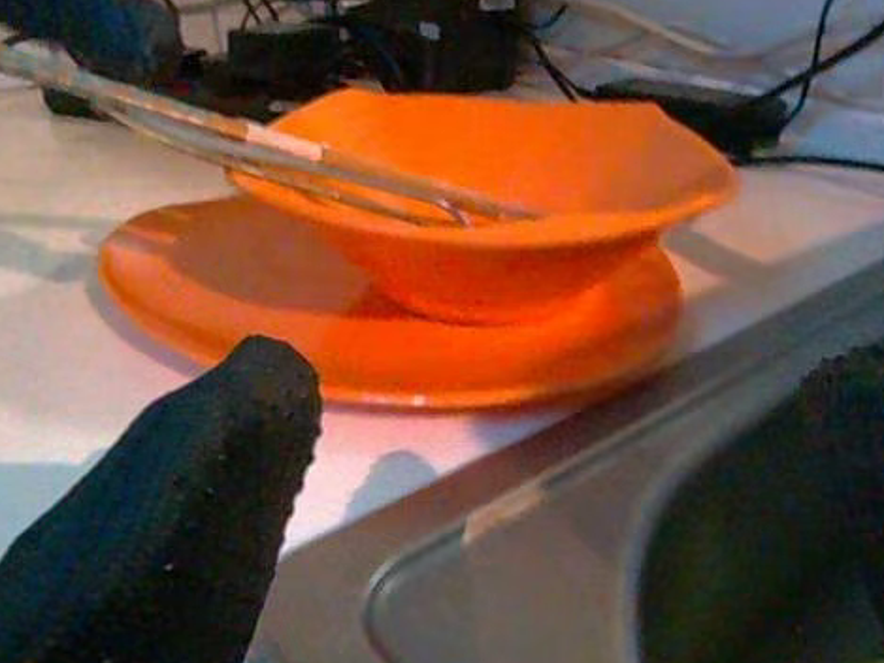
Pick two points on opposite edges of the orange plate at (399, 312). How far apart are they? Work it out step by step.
Real size: about 21.1 cm
Edges: (101, 274), (664, 346)
Apparent size = sqrt((664 - 101)^2 + (346 - 274)^2) = 568 px
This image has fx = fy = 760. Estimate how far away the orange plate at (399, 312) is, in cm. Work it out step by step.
Depth = focal length * real size / apparent size = 760 * 21.1 / 568 = 28.2 cm
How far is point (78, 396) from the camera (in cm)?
24.7
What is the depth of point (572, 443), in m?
0.23
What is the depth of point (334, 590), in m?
0.18
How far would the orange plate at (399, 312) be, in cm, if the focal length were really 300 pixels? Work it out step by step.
Depth = focal length * real size / apparent size = 300 * 21.1 / 568 = 11.1 cm
